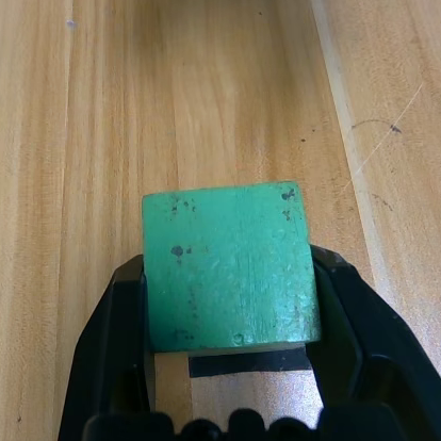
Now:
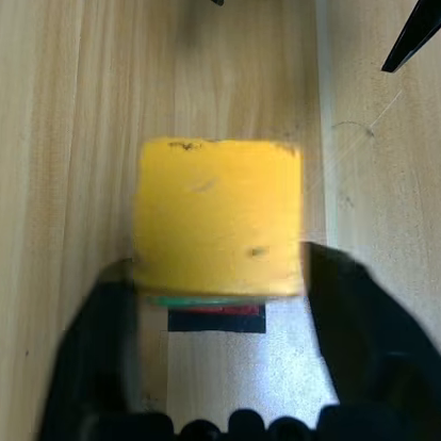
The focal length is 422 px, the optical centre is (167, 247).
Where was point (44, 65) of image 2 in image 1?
[32, 97]
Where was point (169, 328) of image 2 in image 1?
[191, 374]
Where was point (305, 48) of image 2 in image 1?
[309, 53]
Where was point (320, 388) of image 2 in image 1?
hidden
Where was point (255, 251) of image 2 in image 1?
moved
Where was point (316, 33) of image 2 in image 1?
[319, 38]
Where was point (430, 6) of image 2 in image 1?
moved
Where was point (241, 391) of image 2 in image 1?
out of view
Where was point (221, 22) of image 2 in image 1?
[216, 38]
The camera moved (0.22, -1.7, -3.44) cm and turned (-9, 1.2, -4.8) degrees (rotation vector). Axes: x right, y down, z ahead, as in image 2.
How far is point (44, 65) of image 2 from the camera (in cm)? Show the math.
In image 1: (32, 97)
Lens distortion: small
Without the rotation = (32, 97) rotated by (9, -1.2, 4.8) degrees = (29, 3)
Disparity in y = 3 − 65 = -62 px
Pixels from centre = 3 − 247 = -244 px
Depth = (focal length × move down − pixels from centre × move ahead) ÷ disparity = (422 × (-1.7) − (-244) × (-3.44)) ÷ (-62) = (-717.4 − 839.36) ÷ (-62) = -1556.76 ÷ (-62) = 25.1 cm
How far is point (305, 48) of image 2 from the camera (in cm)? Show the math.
In image 1: (309, 53)
Lens distortion: small
Without the rotation = (309, 53) rotated by (9, -1.2, 4.8) degrees = (331, -18)
Disparity in y = -18 − 48 = -66 px
Pixels from centre = -18 − 247 = -265 px
Depth = (focal length × move down − pixels from centre × move ahead) ÷ disparity = (422 × (-1.7) − (-265) × (-3.44)) ÷ (-66) = (-717.4 − 911.6) ÷ (-66) = -1629 ÷ (-66) = 24.7 cm
